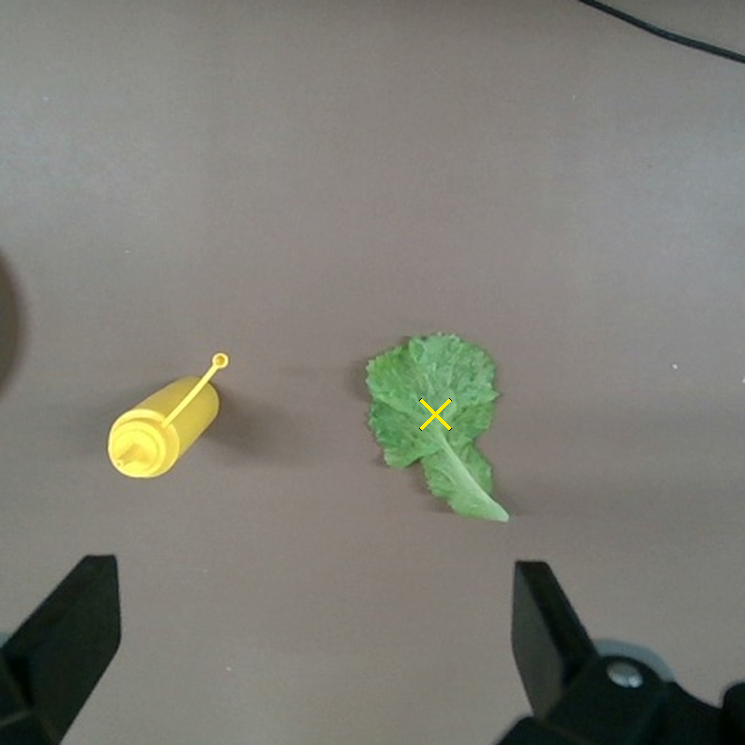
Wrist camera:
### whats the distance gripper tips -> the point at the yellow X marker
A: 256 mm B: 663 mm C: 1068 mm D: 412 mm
D

